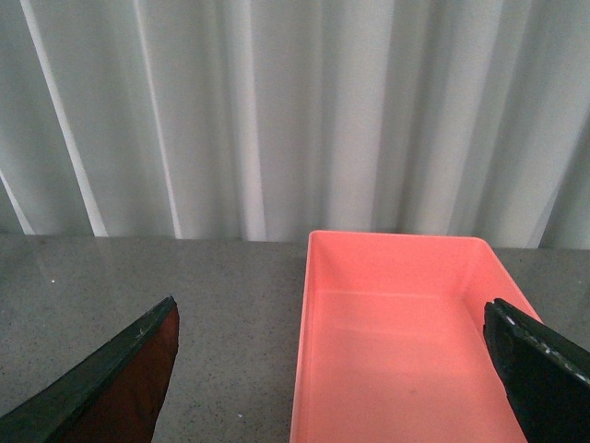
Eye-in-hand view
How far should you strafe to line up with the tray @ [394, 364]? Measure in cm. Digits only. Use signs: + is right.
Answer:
11.2
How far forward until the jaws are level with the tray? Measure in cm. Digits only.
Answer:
22.6
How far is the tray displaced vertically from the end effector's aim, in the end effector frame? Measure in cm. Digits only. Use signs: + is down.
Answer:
29.9
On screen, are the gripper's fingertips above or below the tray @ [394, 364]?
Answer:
above
